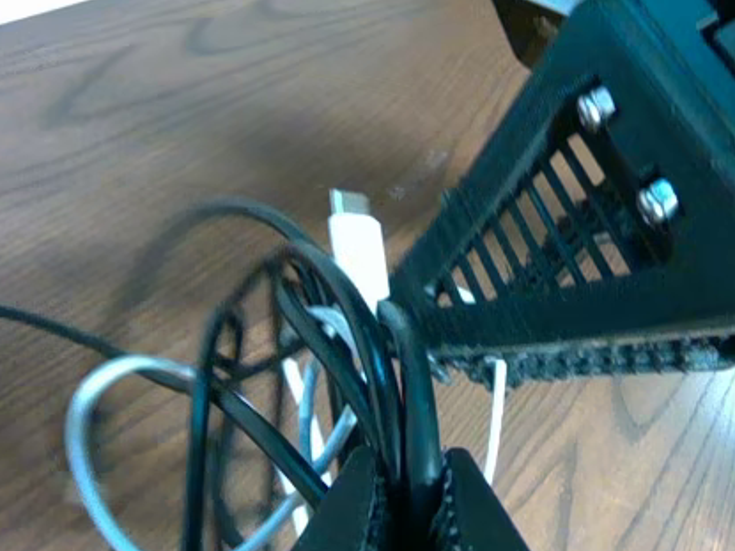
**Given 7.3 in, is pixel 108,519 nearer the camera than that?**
No.

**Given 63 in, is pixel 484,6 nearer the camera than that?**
Yes.

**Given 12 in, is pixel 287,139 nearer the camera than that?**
No.

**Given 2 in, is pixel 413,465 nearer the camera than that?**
No.

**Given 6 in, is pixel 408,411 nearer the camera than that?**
Yes.

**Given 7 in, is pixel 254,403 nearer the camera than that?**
No.

